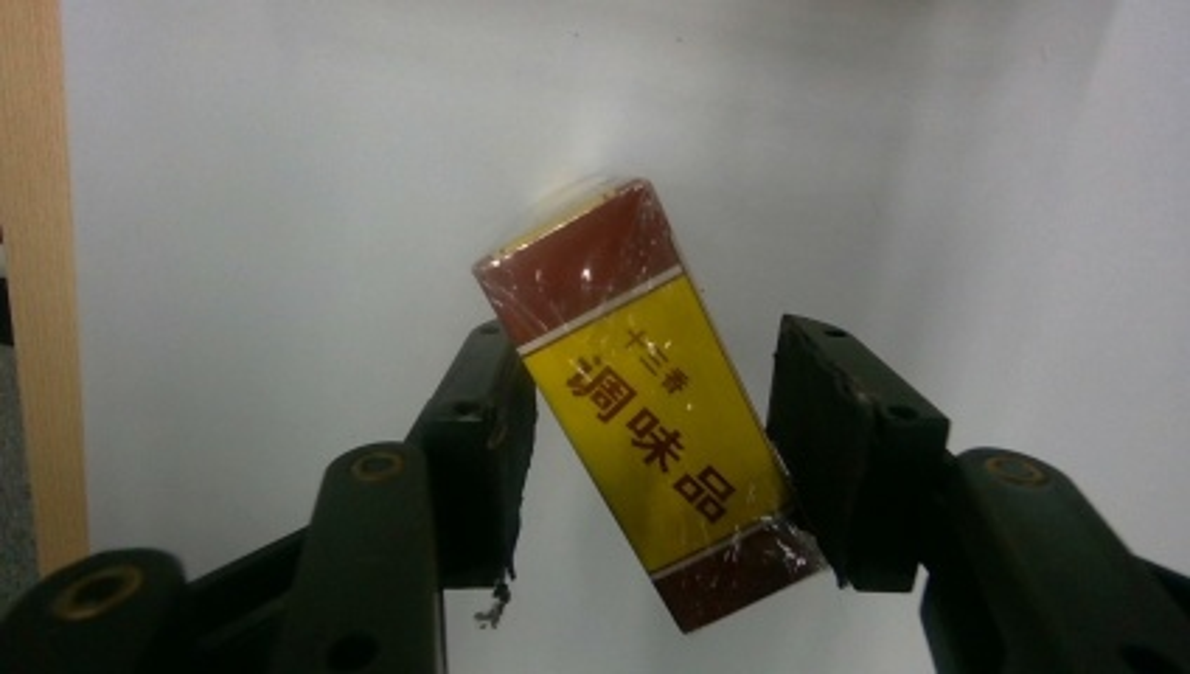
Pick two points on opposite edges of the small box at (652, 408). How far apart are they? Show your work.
Physical size ~ 2.9 cm
Edges: (574, 448), (734, 368)
Size in pixels = sqrt((734 - 574)**2 + (448 - 368)**2) = 179 px
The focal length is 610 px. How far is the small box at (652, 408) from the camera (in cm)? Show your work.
Depth = focal length * physical size / size in pixels = 610 * 2.9 / 179 = 9.9 cm
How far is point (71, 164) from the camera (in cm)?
17.7
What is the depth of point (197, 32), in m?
0.171
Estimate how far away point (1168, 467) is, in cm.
22.8
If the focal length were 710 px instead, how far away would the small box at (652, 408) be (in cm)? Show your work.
Depth = focal length * physical size / size in pixels = 710 * 2.9 / 179 = 11.5 cm
